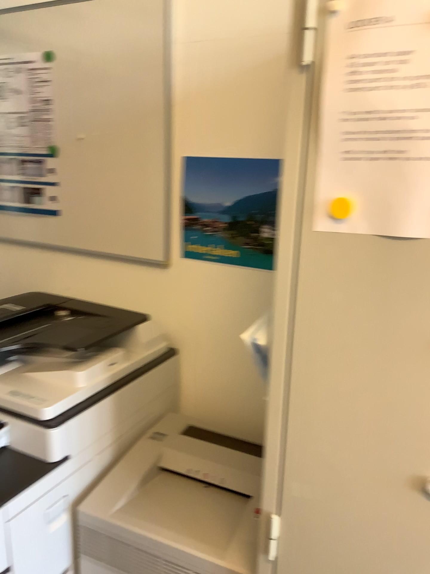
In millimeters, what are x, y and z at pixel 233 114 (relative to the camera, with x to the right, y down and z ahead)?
(50, -440, 1263)

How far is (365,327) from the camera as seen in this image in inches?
26.8

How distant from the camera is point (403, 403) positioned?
2.20 feet

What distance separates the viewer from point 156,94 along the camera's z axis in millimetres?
1337

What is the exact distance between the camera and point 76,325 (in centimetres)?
134

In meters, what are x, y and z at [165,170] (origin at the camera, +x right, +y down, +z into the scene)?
(-0.14, -0.32, 1.37)

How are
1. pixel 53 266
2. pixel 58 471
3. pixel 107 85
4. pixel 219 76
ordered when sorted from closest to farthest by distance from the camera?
pixel 58 471
pixel 219 76
pixel 107 85
pixel 53 266

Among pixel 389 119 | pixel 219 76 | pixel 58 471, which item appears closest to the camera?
pixel 389 119

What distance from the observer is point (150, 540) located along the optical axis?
3.28 feet

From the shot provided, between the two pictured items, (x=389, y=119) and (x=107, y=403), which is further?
(x=107, y=403)

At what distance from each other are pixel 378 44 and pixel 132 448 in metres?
1.05

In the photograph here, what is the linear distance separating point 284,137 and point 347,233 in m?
0.17

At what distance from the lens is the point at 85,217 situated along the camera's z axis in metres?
1.56

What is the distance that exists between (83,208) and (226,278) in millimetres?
553

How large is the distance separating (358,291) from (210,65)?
0.85 meters

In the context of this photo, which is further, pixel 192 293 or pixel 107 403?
pixel 192 293

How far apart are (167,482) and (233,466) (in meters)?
0.18

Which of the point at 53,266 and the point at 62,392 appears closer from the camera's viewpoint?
the point at 62,392

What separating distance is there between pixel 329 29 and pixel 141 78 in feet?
2.77

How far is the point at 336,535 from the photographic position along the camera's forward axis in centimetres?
77

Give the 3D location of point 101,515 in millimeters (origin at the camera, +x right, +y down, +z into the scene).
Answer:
(-248, 513, 1043)

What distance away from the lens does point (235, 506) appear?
1090mm

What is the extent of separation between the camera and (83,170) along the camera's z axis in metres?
1.52
